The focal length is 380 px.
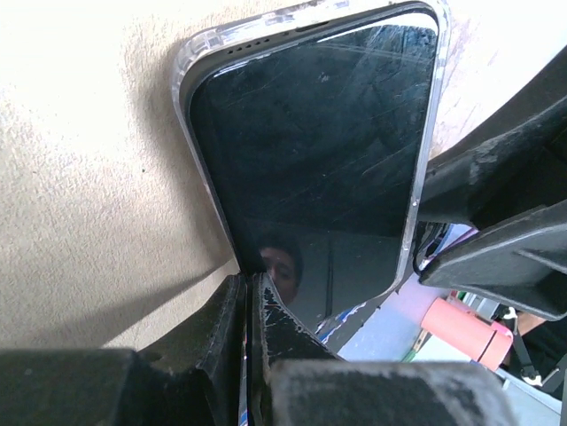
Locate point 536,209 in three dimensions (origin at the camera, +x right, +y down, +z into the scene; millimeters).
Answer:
(91, -1, 140)

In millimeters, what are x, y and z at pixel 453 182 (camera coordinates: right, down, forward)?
(74, -13, 170)

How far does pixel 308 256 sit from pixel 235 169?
55mm

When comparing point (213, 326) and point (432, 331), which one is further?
point (432, 331)

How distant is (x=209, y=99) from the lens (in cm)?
9.3

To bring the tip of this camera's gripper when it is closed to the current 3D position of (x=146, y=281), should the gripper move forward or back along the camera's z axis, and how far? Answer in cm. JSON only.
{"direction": "back", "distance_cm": 2.1}

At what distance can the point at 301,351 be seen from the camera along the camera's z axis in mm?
34

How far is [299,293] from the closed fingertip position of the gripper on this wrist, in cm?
2.6

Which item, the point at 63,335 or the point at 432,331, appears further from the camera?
the point at 432,331

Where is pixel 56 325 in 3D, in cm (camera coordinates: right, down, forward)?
(-6.5, 3.2, 10.6)

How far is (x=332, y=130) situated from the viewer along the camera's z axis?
0.382 ft

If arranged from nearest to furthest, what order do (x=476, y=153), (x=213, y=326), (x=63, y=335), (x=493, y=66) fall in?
(x=213, y=326)
(x=63, y=335)
(x=476, y=153)
(x=493, y=66)

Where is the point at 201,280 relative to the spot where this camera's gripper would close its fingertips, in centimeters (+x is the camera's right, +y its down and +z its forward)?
(-1.9, 0.0, 0.3)

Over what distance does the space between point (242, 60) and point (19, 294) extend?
0.265 ft

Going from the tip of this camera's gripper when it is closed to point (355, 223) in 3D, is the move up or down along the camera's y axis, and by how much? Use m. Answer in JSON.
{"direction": "up", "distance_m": 0.022}

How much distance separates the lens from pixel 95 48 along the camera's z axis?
0.082m

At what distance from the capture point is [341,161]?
0.412 feet

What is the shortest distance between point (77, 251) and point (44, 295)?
15 mm

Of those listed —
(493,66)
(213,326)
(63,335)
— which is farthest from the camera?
(493,66)

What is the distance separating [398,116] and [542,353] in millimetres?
1568

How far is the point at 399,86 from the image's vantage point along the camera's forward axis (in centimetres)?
11.7

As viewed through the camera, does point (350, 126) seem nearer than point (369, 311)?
Yes

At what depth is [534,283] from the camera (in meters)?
0.172

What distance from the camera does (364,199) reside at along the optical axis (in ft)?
0.468

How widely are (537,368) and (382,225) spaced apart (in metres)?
1.557

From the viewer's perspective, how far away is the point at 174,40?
9.6 cm

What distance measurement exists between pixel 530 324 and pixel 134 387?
1.478 m
